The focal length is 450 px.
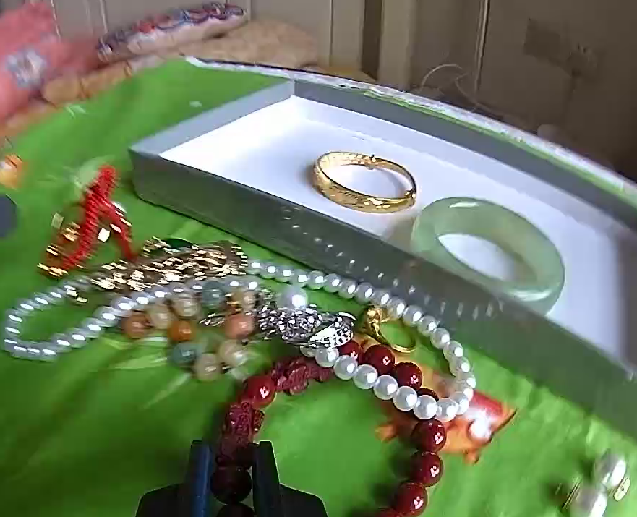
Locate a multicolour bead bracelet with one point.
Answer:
[189,333]

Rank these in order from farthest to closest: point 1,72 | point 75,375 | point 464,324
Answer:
point 1,72, point 464,324, point 75,375

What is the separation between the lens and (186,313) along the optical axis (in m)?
0.157

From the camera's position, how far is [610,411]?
14.5 cm

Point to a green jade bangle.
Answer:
(489, 250)

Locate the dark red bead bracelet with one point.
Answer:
(424, 456)

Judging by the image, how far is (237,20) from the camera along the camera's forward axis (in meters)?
0.974

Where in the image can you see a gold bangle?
(364, 181)

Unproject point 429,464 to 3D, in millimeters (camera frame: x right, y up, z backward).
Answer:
(37, -61, -125)

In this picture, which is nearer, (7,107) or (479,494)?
(479,494)

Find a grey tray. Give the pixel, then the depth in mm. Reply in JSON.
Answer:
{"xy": [500, 333], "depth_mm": 161}

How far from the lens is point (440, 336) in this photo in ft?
0.547

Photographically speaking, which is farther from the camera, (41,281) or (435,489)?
(41,281)

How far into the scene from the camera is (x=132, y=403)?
0.137 meters

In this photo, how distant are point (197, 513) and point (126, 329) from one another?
0.099 meters

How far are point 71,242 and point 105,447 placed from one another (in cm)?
11.1

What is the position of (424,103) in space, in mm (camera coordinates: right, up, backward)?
(110, 157, -423)

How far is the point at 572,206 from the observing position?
27.1 centimetres

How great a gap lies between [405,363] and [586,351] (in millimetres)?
71

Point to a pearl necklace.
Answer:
(370, 369)

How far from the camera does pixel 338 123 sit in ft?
1.099

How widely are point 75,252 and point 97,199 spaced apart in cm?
2.7

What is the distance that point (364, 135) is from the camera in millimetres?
326
